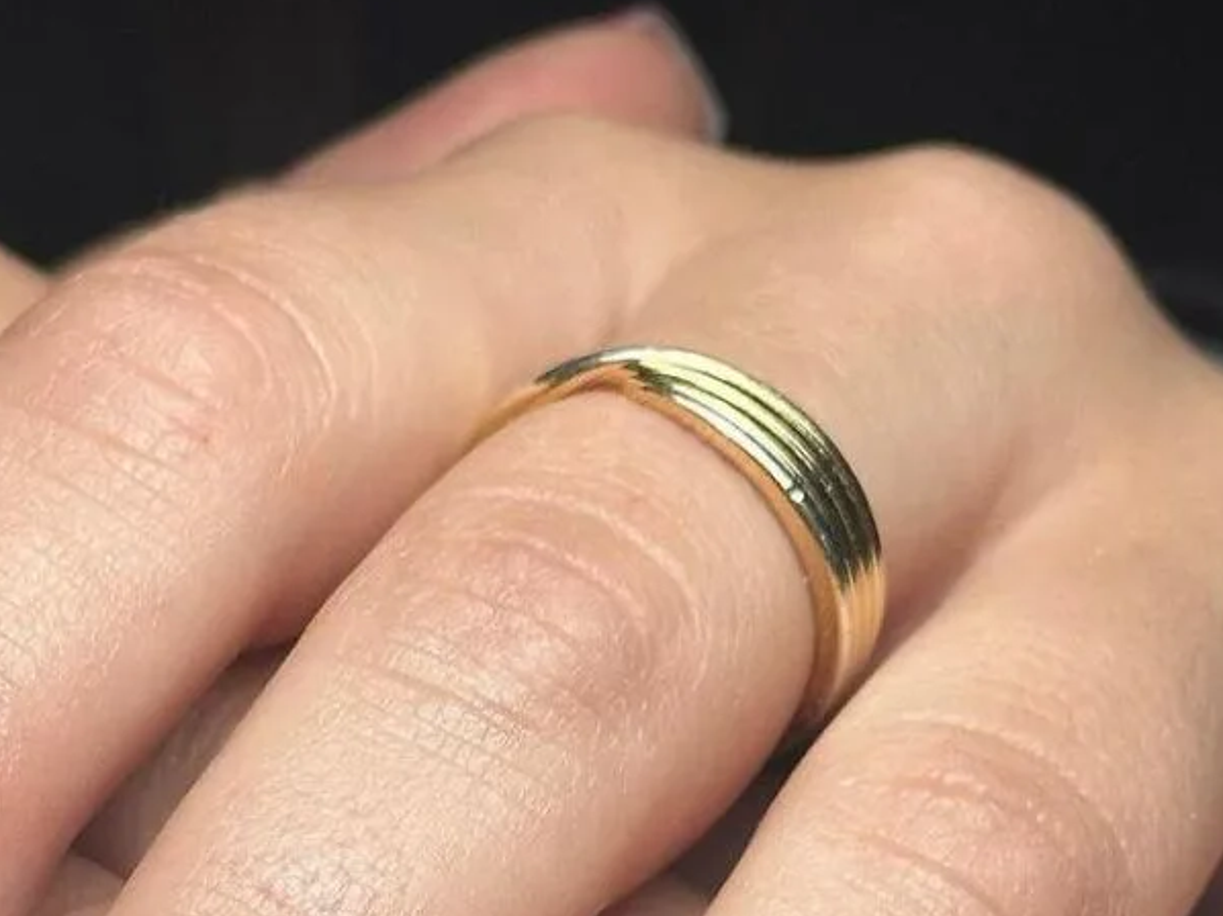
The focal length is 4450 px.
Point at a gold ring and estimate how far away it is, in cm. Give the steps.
Location: (774, 477)
Edge pixels: (622, 344), (880, 632)
Size in the image = √((880 − 622)² + (632 − 344)²) = 387 px
Real size ≈ 1.7 cm
Distance from the camera = focal length × real size / size in the image = 4450 × 1.7 / 387 = 19.5 cm
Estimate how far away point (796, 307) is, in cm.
20.8
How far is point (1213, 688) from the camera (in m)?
0.20
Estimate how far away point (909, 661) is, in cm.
19.5
